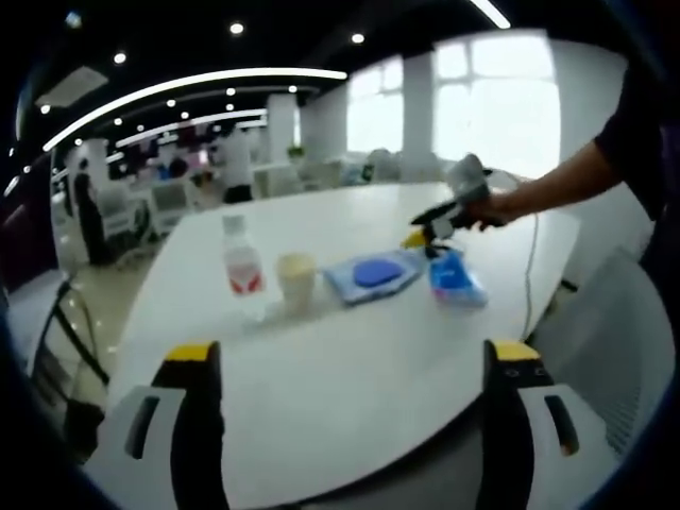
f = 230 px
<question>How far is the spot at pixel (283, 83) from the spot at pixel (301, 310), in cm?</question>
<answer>They're about 606.5 cm apart.</answer>
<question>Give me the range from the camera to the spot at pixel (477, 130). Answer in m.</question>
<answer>It's roughly 2.120 m from the lens.</answer>
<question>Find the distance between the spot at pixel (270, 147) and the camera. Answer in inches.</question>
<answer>Its depth is about 202.3 in.</answer>
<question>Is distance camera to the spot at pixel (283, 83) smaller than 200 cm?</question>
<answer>nope</answer>
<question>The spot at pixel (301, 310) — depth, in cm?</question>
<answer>I'd estimate 36.3 cm.</answer>
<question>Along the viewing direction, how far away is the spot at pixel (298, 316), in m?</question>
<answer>Roughly 0.352 m from the viewpoint.</answer>
